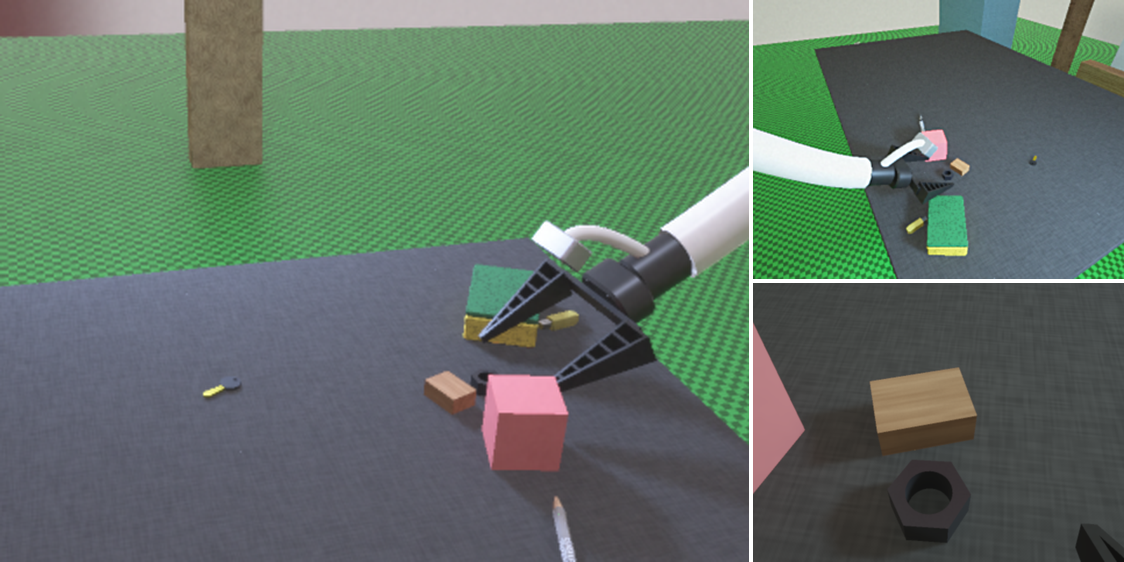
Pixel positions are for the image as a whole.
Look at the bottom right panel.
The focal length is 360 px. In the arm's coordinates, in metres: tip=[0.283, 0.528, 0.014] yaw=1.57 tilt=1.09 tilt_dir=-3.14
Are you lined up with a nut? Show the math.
Nut: at (926, 480)
Going straight down, the gripper lands at: (908, 556)
Gap right in the picture: about 0.005 m
Gap up in the picture: about 0.027 m
Picture right, in the arm's axes = (cos(yaw), sin(yaw)) = (cos(1.57), sin(1.57)) = (0.001, 1.000)
Picture up, in the arm's axes = (-sin(yaw), cos(yaw)) = (-1.000, 0.001)
Move = gap right * picture right + gap up * picture up = 0.005 * (0.001, 1.000) + 0.027 * (-1.000, 0.001) = (-0.027, 0.005) m
Target = tip + move = (0.283, 0.528) + (-0.027, 0.005) = (0.256, 0.533) m
Distance to move = sqrt((-0.027)^2 + 0.005^2) = 0.027 m
Lined up (within 0.02 m)? 0.027 >= 0.02, so no
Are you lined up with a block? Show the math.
Block: at (922, 411)
Going straight down, the gripper lands at: (908, 556)
Gap right in the picture: about 0.003 m
Gap up in the picture: about 0.053 m
Picture right, in the arm's axes = (cos(yaw), sin(yaw)) = (cos(1.57), sin(1.57)) = (0.001, 1.000)
Picture up, in the arm's axes = (-sin(yaw), cos(yaw)) = (-1.000, 0.001)
Move = gap right * picture right + gap up * picture up = 0.003 * (0.001, 1.000) + 0.053 * (-1.000, 0.001) = (-0.053, 0.003) m
Target = tip + move = (0.283, 0.528) + (-0.053, 0.003) = (0.230, 0.531) m
Distance to move = sqrt((-0.053)^2 + 0.003^2) = 0.053 m
Lined up (within 0.02 m)? 0.053 >= 0.02, so no
